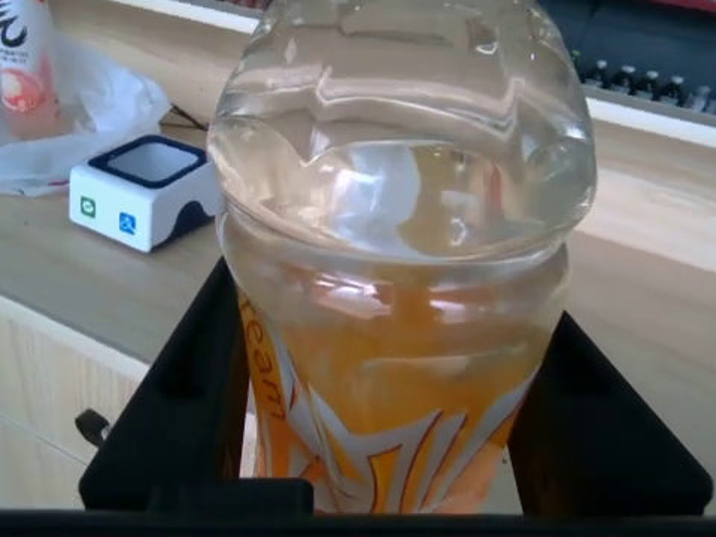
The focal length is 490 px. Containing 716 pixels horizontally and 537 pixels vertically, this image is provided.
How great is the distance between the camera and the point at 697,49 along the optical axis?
67.08 inches

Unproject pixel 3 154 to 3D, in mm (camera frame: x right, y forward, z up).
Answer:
(-354, 474, 115)

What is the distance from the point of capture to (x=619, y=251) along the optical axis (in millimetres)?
631

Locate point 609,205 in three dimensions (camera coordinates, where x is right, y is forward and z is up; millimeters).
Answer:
(319, 640, 81)

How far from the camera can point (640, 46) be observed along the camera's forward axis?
5.760 ft

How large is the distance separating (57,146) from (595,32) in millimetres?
1874

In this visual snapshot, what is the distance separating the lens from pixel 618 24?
1.75m

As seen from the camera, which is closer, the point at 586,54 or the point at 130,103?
the point at 130,103

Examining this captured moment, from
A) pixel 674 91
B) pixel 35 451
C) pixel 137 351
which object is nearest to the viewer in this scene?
pixel 137 351

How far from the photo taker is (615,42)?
177.7 cm

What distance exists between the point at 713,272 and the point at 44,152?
0.79 meters

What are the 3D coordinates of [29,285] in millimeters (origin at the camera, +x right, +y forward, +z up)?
(-267, 387, -14)

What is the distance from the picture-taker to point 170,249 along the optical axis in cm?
45.6

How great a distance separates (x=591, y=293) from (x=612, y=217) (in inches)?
6.49

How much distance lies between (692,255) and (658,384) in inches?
11.09

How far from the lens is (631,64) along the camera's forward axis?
178.6 centimetres

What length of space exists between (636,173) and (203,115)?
65.7 centimetres

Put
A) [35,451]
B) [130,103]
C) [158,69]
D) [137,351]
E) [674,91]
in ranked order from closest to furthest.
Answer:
[137,351] < [35,451] < [130,103] < [158,69] < [674,91]

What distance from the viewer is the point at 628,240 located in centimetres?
64.9

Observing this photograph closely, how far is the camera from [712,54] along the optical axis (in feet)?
5.56

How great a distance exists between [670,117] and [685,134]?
0.080ft

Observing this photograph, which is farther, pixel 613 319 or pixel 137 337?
pixel 613 319

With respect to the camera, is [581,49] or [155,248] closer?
[155,248]
